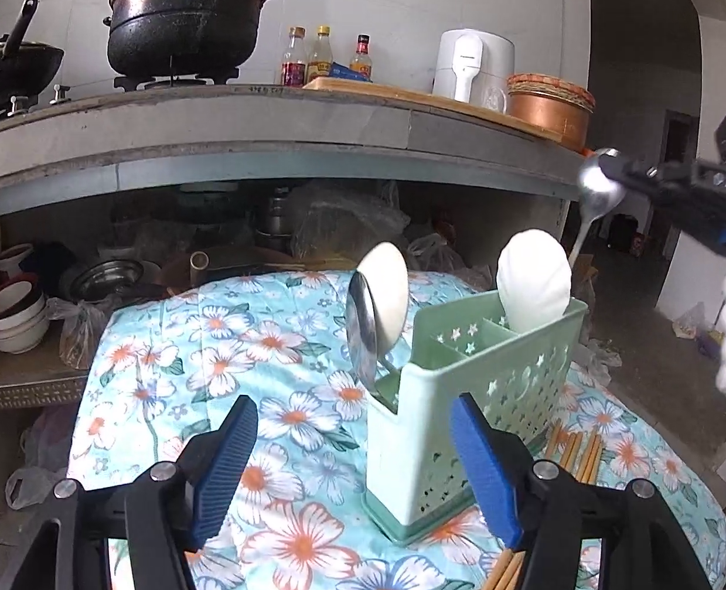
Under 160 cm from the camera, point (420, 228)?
yes

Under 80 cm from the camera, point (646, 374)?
no

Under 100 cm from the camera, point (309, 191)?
yes

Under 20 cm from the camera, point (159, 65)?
no

